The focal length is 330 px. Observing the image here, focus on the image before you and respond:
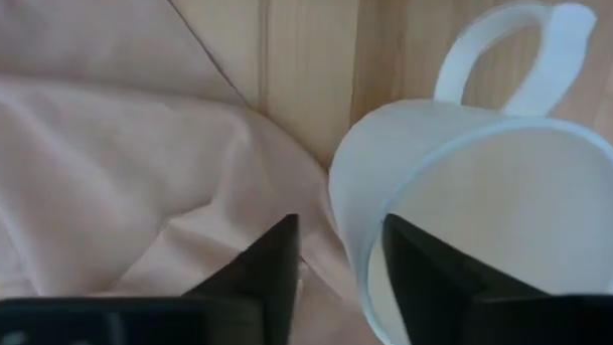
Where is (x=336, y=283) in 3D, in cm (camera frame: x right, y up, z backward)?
(1.7, -6.1, -17.9)

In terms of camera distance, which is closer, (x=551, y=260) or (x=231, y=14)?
(x=551, y=260)

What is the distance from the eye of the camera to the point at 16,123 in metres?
0.14

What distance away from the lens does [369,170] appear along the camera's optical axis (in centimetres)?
11.3

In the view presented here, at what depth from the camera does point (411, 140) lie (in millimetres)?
101

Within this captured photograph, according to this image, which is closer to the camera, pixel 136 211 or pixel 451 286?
pixel 451 286

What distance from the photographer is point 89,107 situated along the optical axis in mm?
139

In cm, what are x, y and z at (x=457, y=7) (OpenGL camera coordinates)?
(7.4, 8.1, -15.7)

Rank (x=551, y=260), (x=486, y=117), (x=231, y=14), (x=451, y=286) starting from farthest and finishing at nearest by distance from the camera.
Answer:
(x=231, y=14), (x=551, y=260), (x=486, y=117), (x=451, y=286)

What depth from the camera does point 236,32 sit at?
0.15 m

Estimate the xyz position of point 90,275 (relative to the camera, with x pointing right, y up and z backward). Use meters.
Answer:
(-0.113, -0.054, -0.171)

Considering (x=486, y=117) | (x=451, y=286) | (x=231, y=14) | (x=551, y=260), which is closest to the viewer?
(x=451, y=286)

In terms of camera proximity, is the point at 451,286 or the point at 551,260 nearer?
the point at 451,286

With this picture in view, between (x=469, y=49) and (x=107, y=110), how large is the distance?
157mm

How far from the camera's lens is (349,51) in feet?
0.52

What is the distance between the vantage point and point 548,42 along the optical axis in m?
0.09

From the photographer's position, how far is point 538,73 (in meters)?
0.09

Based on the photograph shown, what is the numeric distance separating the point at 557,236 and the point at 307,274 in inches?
4.45

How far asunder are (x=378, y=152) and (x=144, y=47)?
11.7 centimetres

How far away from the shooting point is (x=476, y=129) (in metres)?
0.08

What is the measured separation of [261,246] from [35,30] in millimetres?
149

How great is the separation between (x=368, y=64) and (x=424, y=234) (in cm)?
10.3

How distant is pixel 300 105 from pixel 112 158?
93mm
